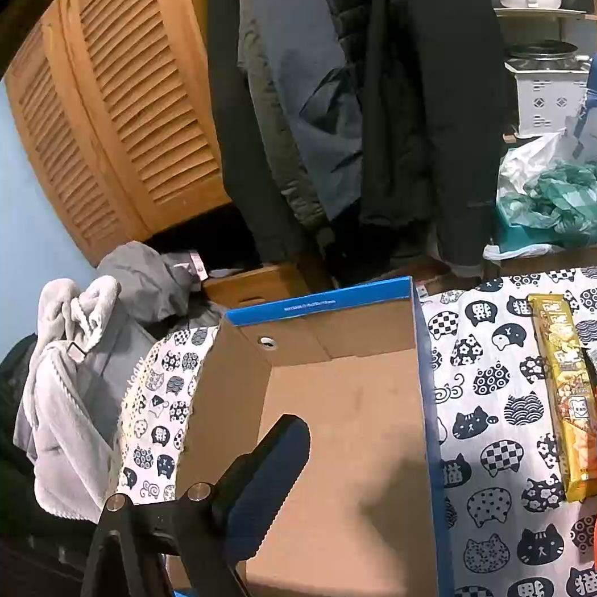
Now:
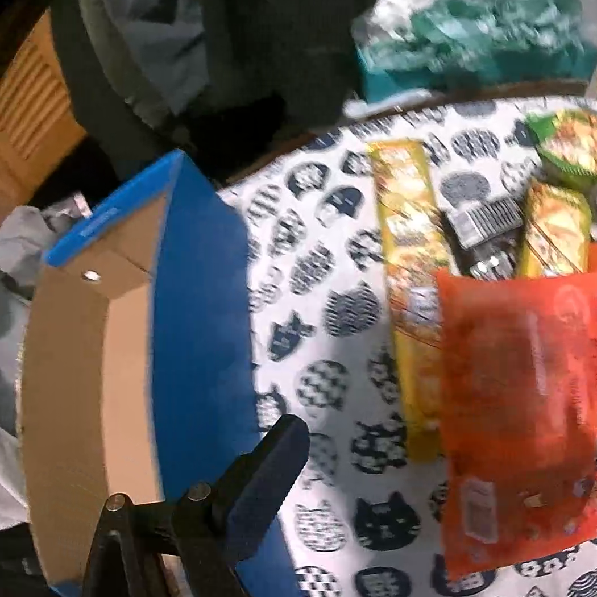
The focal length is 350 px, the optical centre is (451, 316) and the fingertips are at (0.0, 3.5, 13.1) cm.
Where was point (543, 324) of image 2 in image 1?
out of view
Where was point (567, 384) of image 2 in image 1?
out of view
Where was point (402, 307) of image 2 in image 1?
[568, 408]
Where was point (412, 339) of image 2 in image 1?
[573, 426]
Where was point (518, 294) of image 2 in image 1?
out of view
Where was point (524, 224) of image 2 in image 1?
out of view
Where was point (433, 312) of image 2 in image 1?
[584, 411]
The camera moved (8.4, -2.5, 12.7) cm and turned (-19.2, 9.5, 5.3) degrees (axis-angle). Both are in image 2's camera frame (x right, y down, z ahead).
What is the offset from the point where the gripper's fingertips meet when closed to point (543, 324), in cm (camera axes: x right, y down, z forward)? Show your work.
Same point in image 1: out of view, so can't triangulate
Depth ≈ 15.6 cm
Right of the camera = (x − centre x) × depth ÷ focal length = (543 − 451) × 15.6 ÷ 350 = 4.1 cm
Down from the camera = (y − centre y) × depth ÷ focal length = (324 − 316) × 15.6 ÷ 350 = 0.4 cm
Offset = (right, down, depth) − fingertips = (4.1, 0.4, 15.6) − (0.0, 3.5, 13.1) = (4.1, -3.1, 2.5) cm
Between the fingers? no
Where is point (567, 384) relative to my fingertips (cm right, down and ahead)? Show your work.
Same point in image 1: out of view, so can't triangulate
Depth ≈ 14.8 cm
Right of the camera ≈ 5.2 cm
Down from the camera ≈ 3.0 cm
Offset = (right, down, depth) − fingertips = (5.2, 3.0, 14.8) − (0.0, 3.5, 13.1) = (5.2, -0.5, 1.7) cm
Between the fingers? no
